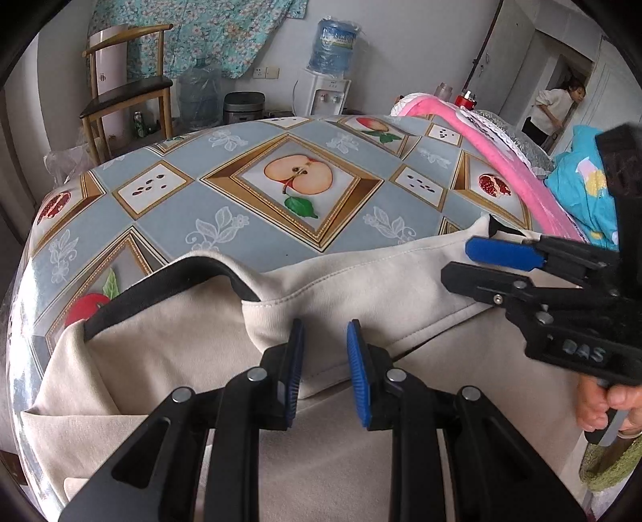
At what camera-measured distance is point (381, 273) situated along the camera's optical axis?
13.4 cm

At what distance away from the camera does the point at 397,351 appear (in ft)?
0.40

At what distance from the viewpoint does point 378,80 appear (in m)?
1.42

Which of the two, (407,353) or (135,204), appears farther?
(135,204)

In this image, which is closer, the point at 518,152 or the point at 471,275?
the point at 471,275

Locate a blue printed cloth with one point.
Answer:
[582, 189]

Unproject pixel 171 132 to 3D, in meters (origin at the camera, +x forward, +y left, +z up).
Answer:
(0.786, 0.633, 0.585)

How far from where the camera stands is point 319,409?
0.319 feet

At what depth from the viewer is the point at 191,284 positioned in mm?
113

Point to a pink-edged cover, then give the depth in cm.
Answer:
[502,141], 49.3 cm

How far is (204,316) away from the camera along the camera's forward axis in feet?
0.38

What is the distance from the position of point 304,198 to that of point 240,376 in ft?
0.53

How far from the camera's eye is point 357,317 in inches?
4.86

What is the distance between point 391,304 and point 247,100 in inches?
55.64

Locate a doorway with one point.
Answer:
(540, 66)

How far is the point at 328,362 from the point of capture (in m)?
0.11

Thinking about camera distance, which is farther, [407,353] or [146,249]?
[146,249]

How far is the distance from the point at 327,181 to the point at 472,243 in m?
0.14

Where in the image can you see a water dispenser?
(329, 88)

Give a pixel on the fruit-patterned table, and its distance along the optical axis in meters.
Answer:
(241, 217), 0.177 meters

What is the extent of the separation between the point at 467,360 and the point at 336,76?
1.62 m

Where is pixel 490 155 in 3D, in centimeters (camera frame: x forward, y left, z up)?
(36.1, -33.2, 22.4)

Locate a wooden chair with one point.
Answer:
[129, 88]
